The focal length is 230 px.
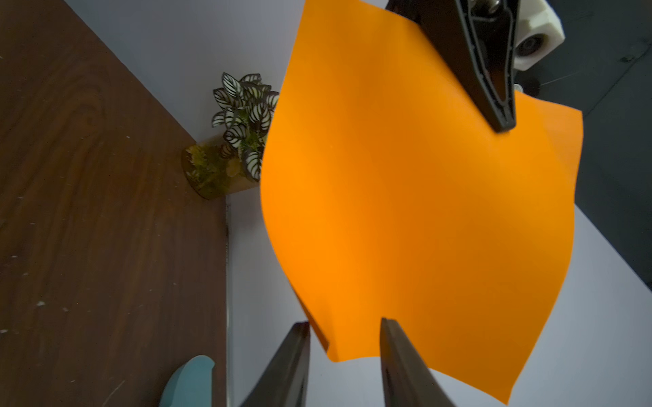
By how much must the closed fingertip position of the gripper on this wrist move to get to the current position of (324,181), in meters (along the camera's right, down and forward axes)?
(-0.006, -0.061, 0.019)

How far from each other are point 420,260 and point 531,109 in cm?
11.1

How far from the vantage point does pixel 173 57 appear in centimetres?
53.5

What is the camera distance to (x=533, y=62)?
19.3 cm

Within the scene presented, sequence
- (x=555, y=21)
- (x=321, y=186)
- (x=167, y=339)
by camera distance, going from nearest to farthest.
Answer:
1. (x=321, y=186)
2. (x=555, y=21)
3. (x=167, y=339)

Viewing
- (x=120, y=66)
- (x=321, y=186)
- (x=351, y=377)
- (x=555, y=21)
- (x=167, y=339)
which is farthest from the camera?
(x=120, y=66)

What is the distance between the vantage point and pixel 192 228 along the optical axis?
1.992 ft

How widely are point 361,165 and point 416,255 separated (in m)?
0.05

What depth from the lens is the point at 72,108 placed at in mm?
403

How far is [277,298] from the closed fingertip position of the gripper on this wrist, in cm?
57.8

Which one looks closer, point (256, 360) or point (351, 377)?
point (351, 377)

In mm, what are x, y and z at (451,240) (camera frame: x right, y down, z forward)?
(62, 18, 123)

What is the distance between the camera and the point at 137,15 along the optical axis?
1.541 feet

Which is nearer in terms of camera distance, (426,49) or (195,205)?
(426,49)

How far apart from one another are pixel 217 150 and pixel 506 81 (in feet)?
2.11

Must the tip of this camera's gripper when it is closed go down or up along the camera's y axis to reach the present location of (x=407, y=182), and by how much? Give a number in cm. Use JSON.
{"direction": "up", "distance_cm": 6.1}

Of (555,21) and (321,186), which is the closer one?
(321,186)

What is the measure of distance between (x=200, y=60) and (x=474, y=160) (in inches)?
26.23

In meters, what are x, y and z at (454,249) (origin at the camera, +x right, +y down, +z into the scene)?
(0.064, 0.023, 0.123)

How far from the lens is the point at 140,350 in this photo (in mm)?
367

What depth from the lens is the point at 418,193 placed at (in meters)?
0.12

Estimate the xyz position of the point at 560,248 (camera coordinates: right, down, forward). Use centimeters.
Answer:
(12.5, 2.3, 12.7)

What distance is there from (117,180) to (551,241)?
2.058ft

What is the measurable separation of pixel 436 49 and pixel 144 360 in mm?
539

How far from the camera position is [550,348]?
475 millimetres

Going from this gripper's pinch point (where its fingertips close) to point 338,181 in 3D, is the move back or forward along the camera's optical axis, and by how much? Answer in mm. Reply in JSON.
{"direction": "forward", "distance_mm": 21}

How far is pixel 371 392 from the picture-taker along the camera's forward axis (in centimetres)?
48.2
